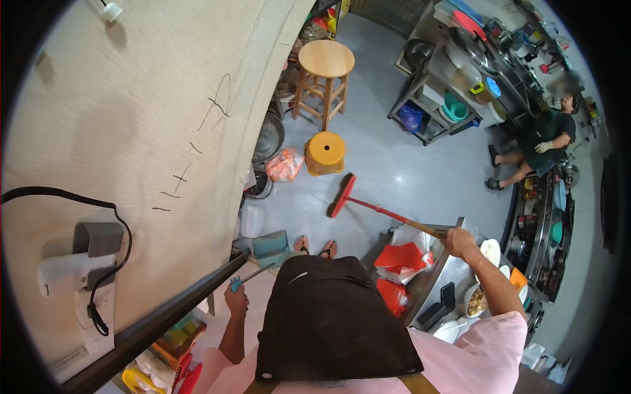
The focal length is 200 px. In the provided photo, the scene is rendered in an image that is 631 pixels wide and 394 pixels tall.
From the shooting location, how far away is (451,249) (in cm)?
43.2

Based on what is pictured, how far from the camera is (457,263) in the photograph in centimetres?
69.5

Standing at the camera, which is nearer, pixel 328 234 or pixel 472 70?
pixel 472 70

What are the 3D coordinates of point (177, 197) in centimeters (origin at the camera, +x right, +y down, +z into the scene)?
(-25.1, -1.4, 32.4)

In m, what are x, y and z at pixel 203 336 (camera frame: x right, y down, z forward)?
(-0.944, 1.175, 1.324)

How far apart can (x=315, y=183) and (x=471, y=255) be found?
121.7 centimetres

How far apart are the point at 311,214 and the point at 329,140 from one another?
1.727 feet

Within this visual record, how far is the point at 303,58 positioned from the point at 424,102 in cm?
81.8

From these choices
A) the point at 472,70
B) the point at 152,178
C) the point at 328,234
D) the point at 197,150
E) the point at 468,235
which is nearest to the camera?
the point at 152,178

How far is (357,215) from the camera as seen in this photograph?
1477 millimetres

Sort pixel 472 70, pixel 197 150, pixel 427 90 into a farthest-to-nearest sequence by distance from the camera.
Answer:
pixel 427 90 > pixel 472 70 > pixel 197 150

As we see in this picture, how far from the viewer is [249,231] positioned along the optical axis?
1.16 m

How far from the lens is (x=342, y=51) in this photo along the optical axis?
31.29 inches

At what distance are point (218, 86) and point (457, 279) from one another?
1.07 m

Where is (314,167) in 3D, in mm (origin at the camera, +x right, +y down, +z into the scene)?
(29, -249, 1357)

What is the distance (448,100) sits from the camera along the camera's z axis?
988 millimetres

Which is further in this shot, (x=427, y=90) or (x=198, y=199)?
(x=427, y=90)

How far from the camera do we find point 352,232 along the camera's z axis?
145.3 centimetres

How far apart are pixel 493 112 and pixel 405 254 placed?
1.76m

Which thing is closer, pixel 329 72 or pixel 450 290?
pixel 450 290

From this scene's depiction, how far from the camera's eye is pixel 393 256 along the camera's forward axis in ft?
3.10

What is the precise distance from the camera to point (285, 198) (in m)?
1.46

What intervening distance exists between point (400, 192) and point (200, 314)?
1.95 meters
